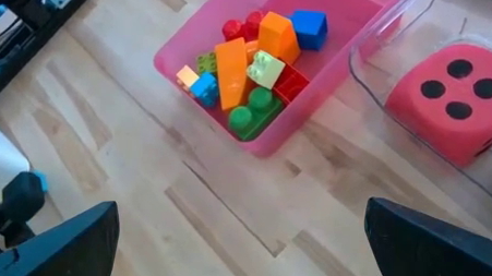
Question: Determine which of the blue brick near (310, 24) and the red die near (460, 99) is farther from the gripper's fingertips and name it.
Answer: blue brick

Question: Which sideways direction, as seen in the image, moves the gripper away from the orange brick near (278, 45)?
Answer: left

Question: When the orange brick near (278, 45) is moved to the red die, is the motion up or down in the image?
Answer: down

